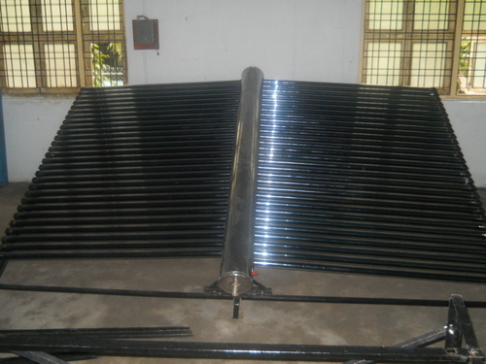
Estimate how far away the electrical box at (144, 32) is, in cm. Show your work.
Edges: (145, 18), (145, 49)
Actual span ≈ 38.6 cm
Span in pixels = 49 - 18 = 31 px
Focal length ≈ 520 px
Distance = focal length * actual span / span in pixels = 520 * 38.6 / 31 = 647.5 cm
